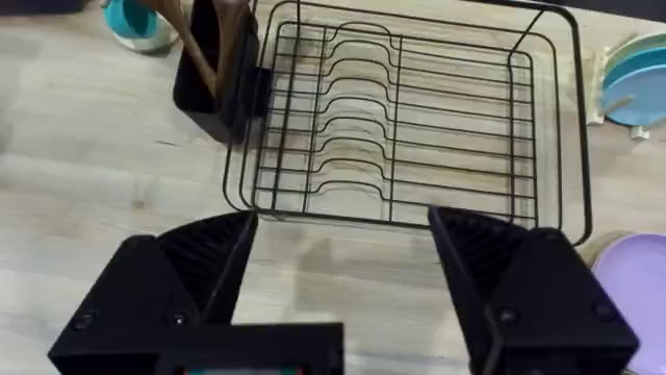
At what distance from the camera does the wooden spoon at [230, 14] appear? about 14.6 inches
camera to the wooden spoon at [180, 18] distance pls about 14.7 inches
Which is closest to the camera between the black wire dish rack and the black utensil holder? the black utensil holder
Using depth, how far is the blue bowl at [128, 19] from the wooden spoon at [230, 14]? about 6.7 inches
